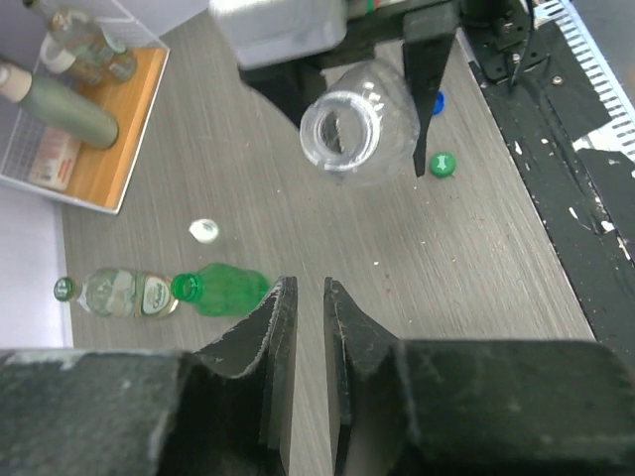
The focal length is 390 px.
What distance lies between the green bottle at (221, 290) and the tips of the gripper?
28.7 cm
